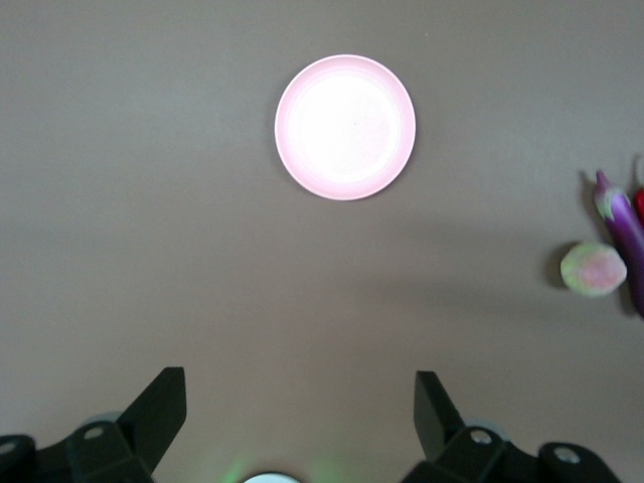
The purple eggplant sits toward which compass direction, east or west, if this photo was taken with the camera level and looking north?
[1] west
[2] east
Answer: [2] east
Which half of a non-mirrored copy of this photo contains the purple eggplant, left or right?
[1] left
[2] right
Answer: [2] right
